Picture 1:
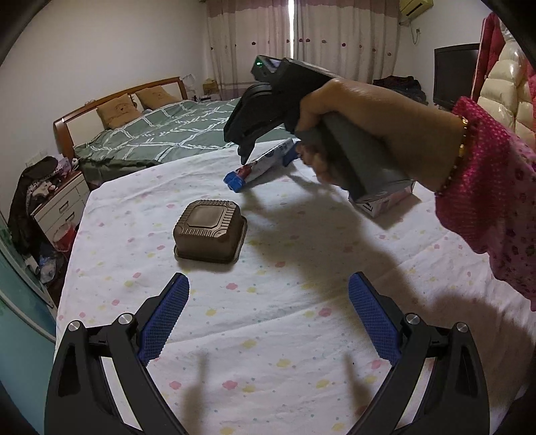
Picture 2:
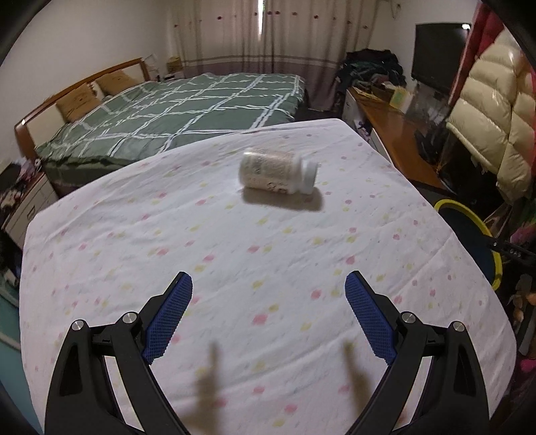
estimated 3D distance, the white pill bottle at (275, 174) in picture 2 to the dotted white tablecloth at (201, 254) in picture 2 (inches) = 4.3
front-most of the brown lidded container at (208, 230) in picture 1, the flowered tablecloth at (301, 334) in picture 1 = flowered tablecloth
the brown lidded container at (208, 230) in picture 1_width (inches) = 2.9
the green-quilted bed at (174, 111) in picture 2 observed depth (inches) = 39.2
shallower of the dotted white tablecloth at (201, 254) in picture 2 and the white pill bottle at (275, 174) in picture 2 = dotted white tablecloth
